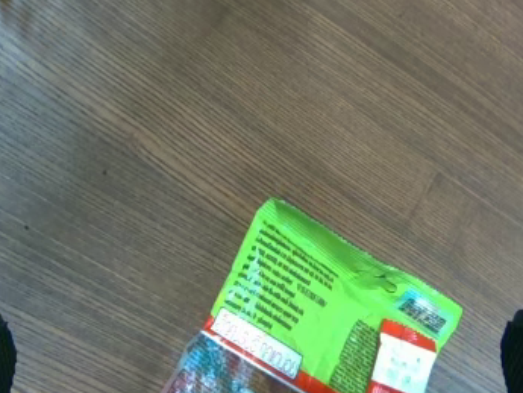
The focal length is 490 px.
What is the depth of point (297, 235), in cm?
26.0
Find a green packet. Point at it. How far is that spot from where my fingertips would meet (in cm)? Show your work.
Where the fingertips would meet: pixel (255, 339), depth ~ 9.5 cm
Green packet: pixel (311, 293), depth ~ 25.3 cm
Ahead = object depth - fingertip depth = 25.3 - 9.5 = 15.8 cm
Right of the fingertips ~ 2.7 cm
Down from the fingertips ~ 3.2 cm
Distance = sqrt(ahead**2 + right**2 + down**2) = sqrt(15.8**2 + 2.7**2 + 3.2**2) = 16.3 cm
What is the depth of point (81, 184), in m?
0.248
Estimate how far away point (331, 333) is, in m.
0.253
